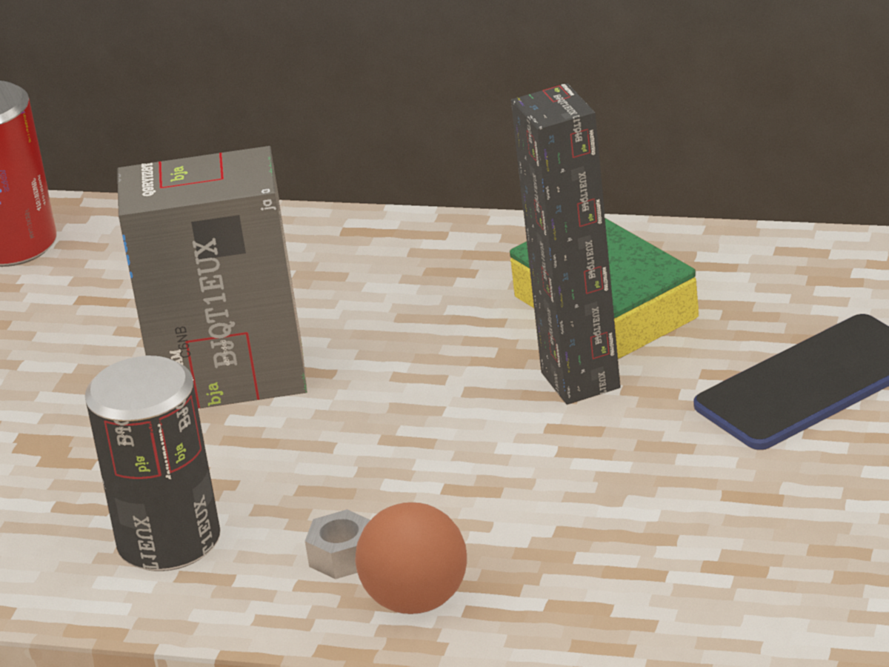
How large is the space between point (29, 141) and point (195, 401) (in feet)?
1.298

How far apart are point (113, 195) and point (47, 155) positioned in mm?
241

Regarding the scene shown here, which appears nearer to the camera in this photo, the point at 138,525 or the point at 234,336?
the point at 138,525

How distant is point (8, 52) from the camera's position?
2.471 metres

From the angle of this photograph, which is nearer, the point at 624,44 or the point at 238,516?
the point at 238,516

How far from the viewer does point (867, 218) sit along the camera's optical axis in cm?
235.2

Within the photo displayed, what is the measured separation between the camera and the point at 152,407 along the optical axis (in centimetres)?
183.4

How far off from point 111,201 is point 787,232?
508 mm

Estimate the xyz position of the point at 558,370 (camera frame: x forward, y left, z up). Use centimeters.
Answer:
(199.4, -7.4, -2.4)

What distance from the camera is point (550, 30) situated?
7.646 feet

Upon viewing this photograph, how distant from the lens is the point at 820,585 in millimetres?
1818

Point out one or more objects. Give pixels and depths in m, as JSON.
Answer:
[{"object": "ball", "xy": [411, 558], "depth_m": 1.795}, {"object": "box", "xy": [567, 242], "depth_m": 1.937}]

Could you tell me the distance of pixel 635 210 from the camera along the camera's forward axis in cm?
240.2

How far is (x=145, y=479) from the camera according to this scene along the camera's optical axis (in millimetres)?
1856

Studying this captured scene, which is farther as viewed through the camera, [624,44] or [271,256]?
[624,44]

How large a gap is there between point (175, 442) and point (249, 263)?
0.592 feet

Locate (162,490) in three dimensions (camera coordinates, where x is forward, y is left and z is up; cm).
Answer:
(186.2, 17.1, -9.6)

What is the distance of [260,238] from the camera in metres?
1.977
